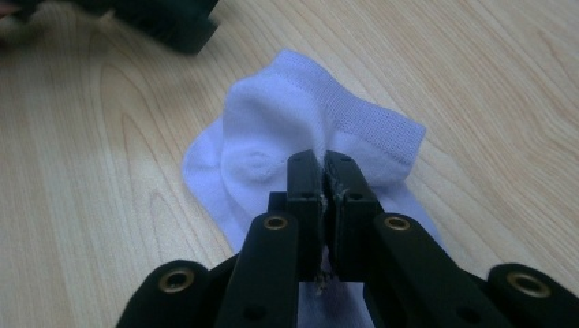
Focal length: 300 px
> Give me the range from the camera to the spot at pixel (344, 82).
16.0cm
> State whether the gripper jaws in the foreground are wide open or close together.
The gripper jaws are close together.
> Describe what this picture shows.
A black gripper is positioned over a pale lavender sock on a light wood-grain surface, with part of another dark object at the upper left.
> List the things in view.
Sock, black gripper jaws, wood-grain surface, dark object at upper left
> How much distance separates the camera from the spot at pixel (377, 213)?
7.5cm
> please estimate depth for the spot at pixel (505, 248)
12.4cm
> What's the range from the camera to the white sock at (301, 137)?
10.0cm
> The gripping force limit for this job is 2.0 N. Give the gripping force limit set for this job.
The gripping force limit is 2.0 N.
